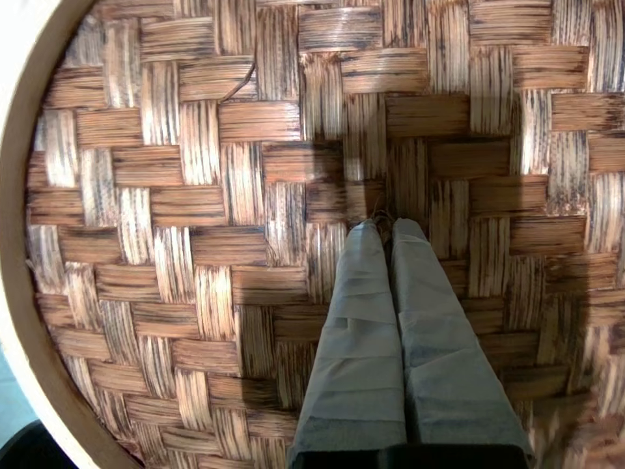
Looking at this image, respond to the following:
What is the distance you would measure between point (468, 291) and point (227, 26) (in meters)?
0.12

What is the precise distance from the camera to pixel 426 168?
0.422 ft

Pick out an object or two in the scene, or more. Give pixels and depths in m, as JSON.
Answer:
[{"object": "lid", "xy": [191, 196], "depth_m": 0.143}]

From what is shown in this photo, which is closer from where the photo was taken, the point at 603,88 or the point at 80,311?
the point at 603,88

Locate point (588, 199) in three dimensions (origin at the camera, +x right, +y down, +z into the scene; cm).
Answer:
(8.7, -1.1, 12.3)

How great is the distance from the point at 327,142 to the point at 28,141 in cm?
10.5

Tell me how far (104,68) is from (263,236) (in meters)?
0.07

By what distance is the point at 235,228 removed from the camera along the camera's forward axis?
0.14 meters

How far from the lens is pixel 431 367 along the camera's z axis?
0.07 m

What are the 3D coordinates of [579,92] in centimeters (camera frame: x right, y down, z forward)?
(8.0, -4.3, 11.7)

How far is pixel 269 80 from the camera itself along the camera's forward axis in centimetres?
13.1

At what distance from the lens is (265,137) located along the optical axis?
13.5cm

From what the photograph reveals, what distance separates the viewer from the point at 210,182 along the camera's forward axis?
0.462 feet

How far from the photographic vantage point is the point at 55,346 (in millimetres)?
167

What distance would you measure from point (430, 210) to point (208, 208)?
7.4 cm

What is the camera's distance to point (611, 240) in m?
0.12
